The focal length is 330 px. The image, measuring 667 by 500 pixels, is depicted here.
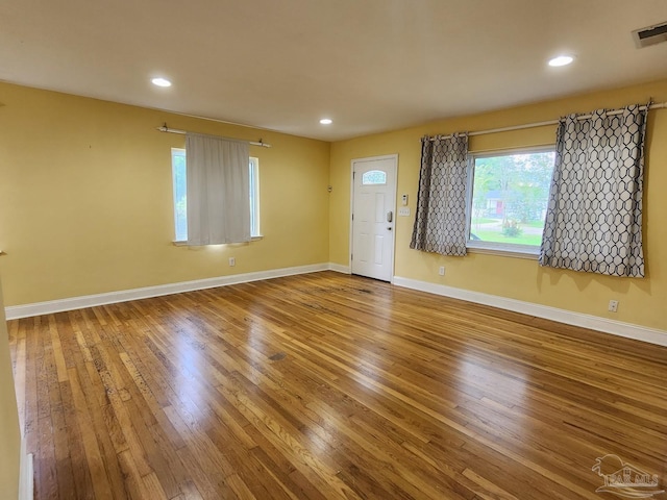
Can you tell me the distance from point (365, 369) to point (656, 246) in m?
3.09

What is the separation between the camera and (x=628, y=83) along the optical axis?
324 centimetres

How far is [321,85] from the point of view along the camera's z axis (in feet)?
11.1

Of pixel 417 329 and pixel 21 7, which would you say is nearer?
pixel 21 7

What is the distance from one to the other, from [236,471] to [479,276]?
3874 mm

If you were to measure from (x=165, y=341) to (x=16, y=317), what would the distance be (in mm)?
1980

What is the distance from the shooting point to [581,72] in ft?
9.78

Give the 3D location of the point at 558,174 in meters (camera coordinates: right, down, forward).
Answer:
(2.49, -0.84, 3.70)

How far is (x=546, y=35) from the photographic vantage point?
7.75 feet

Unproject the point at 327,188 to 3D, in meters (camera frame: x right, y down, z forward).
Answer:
(-0.11, -1.22, 6.57)

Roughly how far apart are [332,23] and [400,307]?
3207 mm

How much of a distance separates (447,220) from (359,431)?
11.4 ft

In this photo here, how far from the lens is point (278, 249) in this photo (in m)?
5.96

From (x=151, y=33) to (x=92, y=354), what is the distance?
103 inches

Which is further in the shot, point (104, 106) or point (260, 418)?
point (104, 106)

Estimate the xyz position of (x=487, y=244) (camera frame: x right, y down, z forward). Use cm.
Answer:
(208, -8, 452)

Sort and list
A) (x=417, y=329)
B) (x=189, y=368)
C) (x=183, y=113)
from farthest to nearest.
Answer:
(x=183, y=113), (x=417, y=329), (x=189, y=368)

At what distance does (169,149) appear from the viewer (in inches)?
179

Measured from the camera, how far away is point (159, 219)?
15.0 feet

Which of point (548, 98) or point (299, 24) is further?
point (548, 98)

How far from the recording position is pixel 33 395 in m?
2.26

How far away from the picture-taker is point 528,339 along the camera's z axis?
3361 mm

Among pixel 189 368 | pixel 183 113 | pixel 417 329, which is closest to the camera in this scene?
pixel 189 368
